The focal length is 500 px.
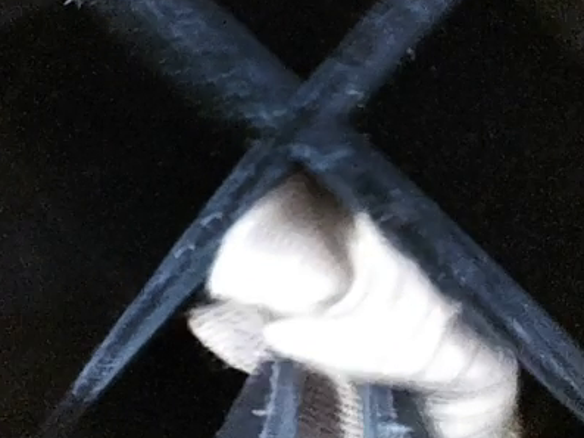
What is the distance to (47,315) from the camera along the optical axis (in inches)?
4.33

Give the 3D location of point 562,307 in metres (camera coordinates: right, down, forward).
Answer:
(0.067, 0.023, 0.111)

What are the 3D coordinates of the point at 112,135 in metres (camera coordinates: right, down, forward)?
(-0.049, -0.022, 0.130)

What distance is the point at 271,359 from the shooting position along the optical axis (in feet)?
0.243

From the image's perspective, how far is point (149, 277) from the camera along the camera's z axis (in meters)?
0.136

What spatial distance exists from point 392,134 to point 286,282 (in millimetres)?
60

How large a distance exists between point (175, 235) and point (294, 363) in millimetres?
68

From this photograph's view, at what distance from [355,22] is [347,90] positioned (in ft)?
0.180

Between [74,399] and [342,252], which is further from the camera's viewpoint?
[74,399]

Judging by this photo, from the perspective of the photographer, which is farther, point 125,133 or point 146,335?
point 125,133

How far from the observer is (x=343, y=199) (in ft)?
0.212

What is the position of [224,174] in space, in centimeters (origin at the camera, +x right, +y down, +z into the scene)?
(-1.7, -1.1, 12.5)

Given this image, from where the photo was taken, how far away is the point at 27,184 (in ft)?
0.453

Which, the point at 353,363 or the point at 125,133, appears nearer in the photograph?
the point at 353,363

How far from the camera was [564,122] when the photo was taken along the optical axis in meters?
0.101

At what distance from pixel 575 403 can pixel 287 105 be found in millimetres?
61

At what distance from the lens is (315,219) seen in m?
0.065

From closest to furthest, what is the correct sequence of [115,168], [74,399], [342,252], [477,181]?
[342,252], [74,399], [477,181], [115,168]

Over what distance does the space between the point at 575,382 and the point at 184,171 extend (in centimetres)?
10.1

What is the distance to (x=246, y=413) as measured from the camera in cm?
6.2

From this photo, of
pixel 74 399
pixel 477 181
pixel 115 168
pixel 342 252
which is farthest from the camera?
pixel 115 168

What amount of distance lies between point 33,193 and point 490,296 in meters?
0.128

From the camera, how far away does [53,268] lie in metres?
0.122
